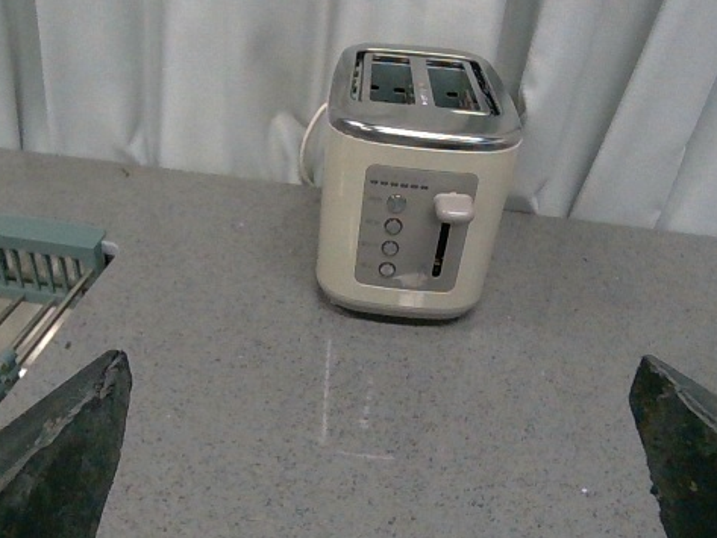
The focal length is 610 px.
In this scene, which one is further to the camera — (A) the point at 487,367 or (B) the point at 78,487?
(A) the point at 487,367

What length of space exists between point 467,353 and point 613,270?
0.761 feet

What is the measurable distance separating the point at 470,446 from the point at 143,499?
8.93 inches

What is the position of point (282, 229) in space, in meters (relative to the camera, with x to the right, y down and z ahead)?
(-0.084, -0.043, 0.662)

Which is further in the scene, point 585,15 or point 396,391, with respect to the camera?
point 585,15

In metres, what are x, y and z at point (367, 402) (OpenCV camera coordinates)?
(0.006, 0.102, 0.464)

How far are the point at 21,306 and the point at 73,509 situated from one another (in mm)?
623

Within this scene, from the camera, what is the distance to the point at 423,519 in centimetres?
38.8

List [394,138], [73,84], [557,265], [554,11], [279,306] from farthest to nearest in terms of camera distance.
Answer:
[73,84]
[557,265]
[554,11]
[279,306]
[394,138]

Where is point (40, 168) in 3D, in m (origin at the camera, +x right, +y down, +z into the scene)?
(-0.401, -0.126, 0.733)

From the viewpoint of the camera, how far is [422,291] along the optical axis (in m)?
0.512

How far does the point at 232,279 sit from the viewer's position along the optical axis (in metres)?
0.576

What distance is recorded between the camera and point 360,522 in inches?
14.98

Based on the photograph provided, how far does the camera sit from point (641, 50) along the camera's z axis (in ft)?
2.071

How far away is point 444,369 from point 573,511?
5.64 inches

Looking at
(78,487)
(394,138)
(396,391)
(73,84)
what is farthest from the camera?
(73,84)

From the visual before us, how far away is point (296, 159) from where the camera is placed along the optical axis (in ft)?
2.448

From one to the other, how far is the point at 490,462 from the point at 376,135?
0.245 metres

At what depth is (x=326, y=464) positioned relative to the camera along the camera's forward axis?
0.414m

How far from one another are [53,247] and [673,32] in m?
0.650

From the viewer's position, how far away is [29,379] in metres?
0.450

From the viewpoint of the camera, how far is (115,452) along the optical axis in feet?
0.302

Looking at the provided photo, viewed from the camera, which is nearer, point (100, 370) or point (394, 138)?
point (100, 370)
